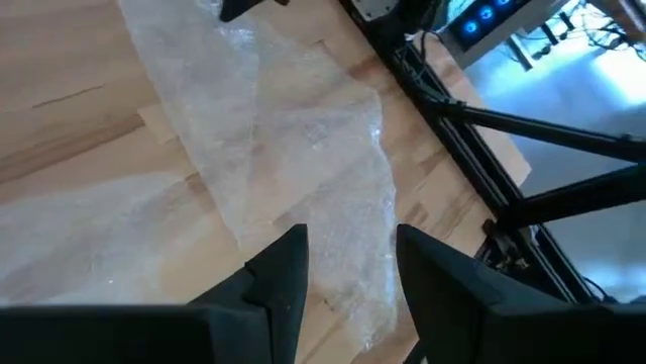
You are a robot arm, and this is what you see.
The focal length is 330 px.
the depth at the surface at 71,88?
It's about 0.315 meters away.
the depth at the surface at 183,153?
It's about 0.345 meters away.
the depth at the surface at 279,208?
It's about 0.375 meters away.
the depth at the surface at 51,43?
It's about 0.320 meters away.
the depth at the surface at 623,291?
It's about 2.098 meters away.
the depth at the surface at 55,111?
It's about 0.302 meters away.
